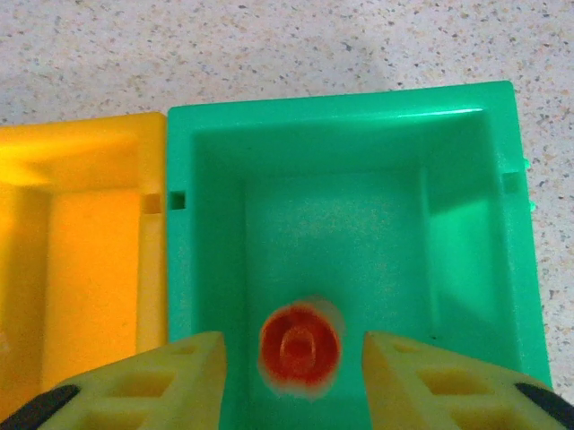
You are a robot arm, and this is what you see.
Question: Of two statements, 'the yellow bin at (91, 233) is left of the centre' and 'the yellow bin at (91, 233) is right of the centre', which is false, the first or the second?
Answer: the second

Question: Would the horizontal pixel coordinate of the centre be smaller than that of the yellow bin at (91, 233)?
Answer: no

